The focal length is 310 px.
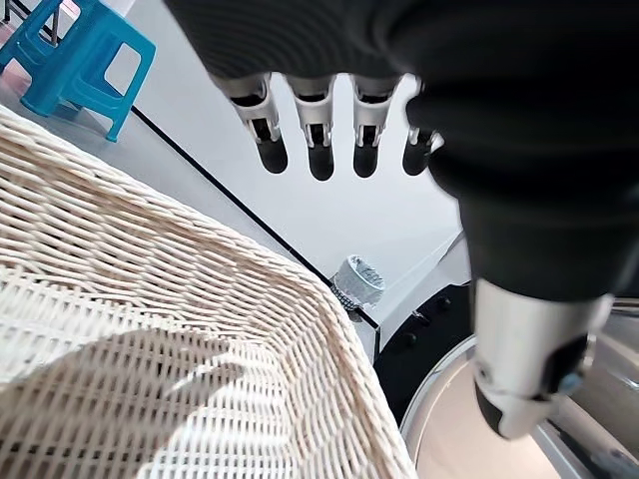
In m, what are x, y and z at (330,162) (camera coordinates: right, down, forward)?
(0.002, -0.054, 0.177)

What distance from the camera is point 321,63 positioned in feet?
0.229

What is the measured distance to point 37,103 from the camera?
2.894ft

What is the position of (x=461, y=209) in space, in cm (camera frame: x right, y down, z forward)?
(2.7, -1.0, 6.2)

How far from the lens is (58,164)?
14.4 cm

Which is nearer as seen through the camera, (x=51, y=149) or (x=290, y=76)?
(x=290, y=76)

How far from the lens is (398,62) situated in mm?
60

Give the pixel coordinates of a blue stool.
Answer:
(75, 60)

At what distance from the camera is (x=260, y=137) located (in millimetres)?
148

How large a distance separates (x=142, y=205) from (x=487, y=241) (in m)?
0.174

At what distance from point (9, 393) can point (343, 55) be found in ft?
0.539

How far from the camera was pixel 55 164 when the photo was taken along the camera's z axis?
0.472 ft

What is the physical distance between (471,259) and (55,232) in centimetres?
19.0

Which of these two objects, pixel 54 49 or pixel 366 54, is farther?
pixel 54 49

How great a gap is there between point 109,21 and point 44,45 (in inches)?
8.17

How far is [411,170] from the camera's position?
0.163 meters

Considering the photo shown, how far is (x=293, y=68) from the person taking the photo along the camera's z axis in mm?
73
